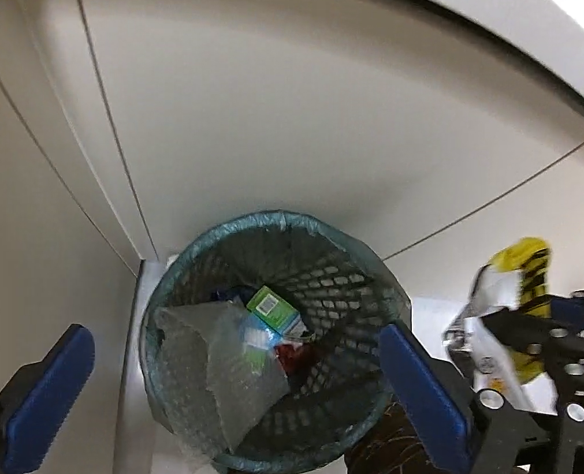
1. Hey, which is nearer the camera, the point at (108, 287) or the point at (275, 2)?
The point at (275, 2)
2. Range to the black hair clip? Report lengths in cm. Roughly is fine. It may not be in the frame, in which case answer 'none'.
none
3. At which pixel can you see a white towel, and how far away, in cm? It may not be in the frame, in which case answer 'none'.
none
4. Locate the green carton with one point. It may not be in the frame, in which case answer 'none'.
(276, 309)
